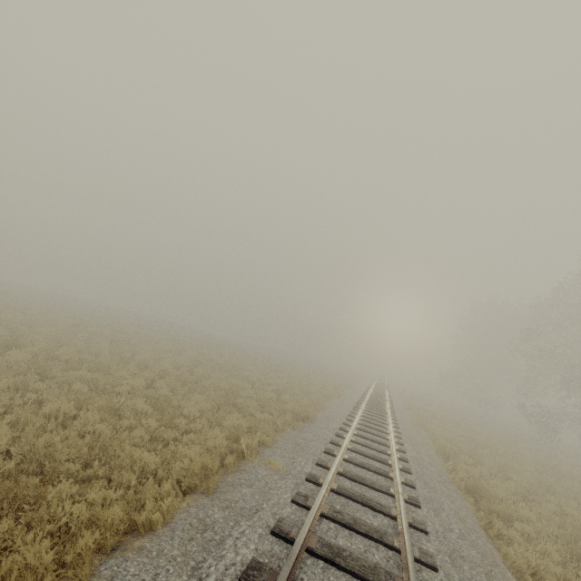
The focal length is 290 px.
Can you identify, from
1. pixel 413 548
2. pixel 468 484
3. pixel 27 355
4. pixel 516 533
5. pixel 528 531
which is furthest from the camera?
pixel 27 355

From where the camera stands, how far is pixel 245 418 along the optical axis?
10.8 metres

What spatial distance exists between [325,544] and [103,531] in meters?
3.11

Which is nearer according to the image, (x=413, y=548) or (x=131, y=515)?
(x=131, y=515)

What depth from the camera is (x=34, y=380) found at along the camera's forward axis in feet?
27.0

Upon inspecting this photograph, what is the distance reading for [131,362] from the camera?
1468 cm

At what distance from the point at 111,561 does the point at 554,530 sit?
10.9 metres

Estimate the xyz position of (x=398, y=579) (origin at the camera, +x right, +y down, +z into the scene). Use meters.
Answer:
(1.51, 4.06, 4.07)

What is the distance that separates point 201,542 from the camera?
13.3 feet

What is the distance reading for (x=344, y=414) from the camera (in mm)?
14555

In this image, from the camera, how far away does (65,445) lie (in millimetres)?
5340

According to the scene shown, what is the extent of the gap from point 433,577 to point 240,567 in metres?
3.05

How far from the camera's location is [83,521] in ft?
12.8

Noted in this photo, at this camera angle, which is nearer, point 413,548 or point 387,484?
point 413,548

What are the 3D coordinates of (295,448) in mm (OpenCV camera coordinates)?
(148, 4659, 8594)

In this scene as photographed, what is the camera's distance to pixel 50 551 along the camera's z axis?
297 centimetres

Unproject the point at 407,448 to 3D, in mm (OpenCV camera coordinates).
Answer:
(4543, 6169, 11312)

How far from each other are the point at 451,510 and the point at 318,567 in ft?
17.1

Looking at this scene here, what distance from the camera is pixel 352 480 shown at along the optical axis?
7023mm

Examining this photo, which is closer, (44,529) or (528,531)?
(44,529)

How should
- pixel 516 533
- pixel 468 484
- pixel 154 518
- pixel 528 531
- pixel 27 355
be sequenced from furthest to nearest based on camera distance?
pixel 27 355 → pixel 468 484 → pixel 528 531 → pixel 516 533 → pixel 154 518

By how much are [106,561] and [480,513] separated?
8955 mm
